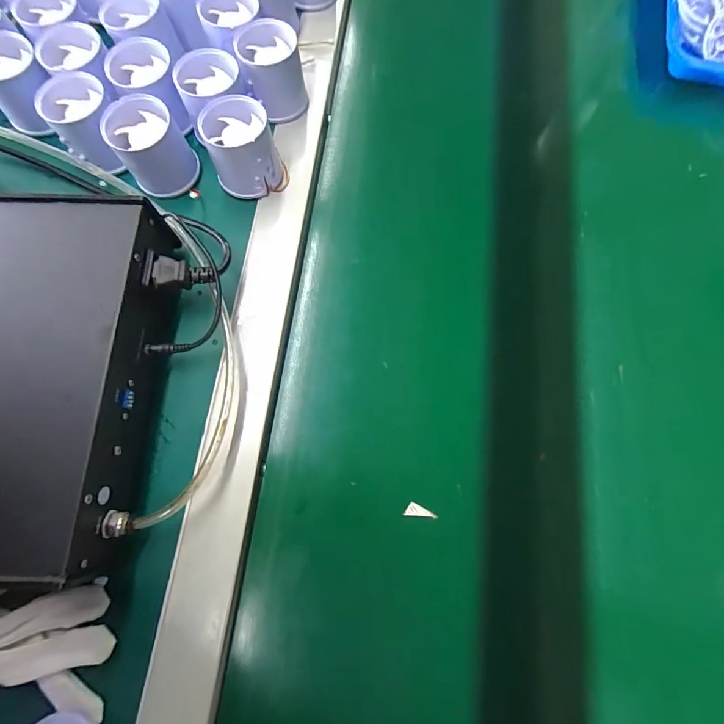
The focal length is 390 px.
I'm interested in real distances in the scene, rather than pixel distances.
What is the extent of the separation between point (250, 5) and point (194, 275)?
256 mm

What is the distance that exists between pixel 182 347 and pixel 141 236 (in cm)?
8.1

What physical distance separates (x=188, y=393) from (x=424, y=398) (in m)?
0.974

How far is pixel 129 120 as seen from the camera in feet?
1.001

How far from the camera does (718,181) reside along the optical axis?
46.2cm

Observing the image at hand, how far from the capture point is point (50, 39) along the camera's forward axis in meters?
0.324

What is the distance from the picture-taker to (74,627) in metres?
0.235

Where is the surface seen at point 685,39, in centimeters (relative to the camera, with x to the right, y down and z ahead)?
(31.3, -31.2, 37.7)

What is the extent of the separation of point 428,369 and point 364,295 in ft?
1.244

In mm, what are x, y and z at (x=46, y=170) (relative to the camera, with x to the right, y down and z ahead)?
(-278, -169, 342)

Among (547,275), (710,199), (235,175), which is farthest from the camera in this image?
(547,275)

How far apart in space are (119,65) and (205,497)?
0.357 metres

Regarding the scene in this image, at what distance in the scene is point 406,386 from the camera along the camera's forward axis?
1218 millimetres

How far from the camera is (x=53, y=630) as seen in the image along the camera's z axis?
236 mm

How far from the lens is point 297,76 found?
1.083ft

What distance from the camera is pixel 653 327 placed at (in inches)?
24.39

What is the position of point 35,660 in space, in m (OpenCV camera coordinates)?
(-0.191, 0.175, 0.228)

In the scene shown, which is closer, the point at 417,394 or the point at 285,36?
the point at 285,36

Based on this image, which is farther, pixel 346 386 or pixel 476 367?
pixel 346 386

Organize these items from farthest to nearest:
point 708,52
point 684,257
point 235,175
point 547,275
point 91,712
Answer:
point 547,275 > point 684,257 > point 708,52 > point 235,175 > point 91,712

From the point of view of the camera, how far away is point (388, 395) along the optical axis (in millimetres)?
1241

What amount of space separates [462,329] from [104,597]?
40.74 inches

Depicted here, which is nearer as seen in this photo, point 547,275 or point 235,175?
point 235,175
